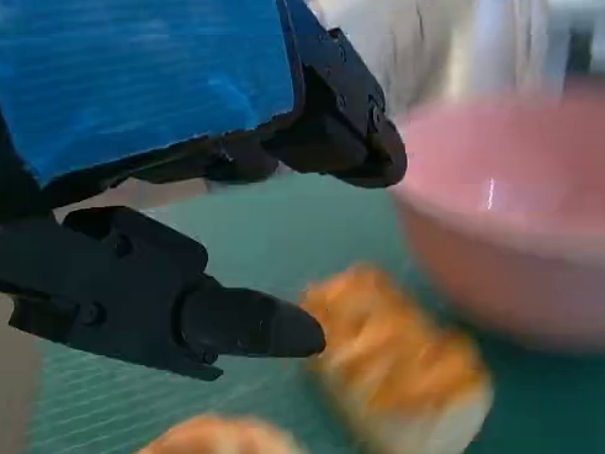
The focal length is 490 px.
Determine whether the surface at (x=564, y=358) is located at a distance greater than 10 centimeters from the camera.
Options: Yes | No
Answer: Yes
In this picture, how far from the camera is the loaf at (x=399, y=369)?
Options: 20.5 centimeters | 83.0 centimeters | 41.2 centimeters
Answer: 20.5 centimeters
Identify the one closer to the camera: the surface at (x=536, y=189) or the bowl at (x=566, y=239).
Options: the bowl at (x=566, y=239) | the surface at (x=536, y=189)
Answer: the bowl at (x=566, y=239)
Kindly provide the distance between the bowl at (x=566, y=239) and the surface at (x=325, y=400).
Options: 13.6 centimeters | 24.4 centimeters
Answer: 13.6 centimeters
Estimate, in the real 3D scene, the distance from the surface at (x=564, y=358) to the loaf at (x=399, y=369).
Options: 11.1 centimeters | 20.4 centimeters | 6.0 centimeters | 3.3 centimeters
Answer: 11.1 centimeters
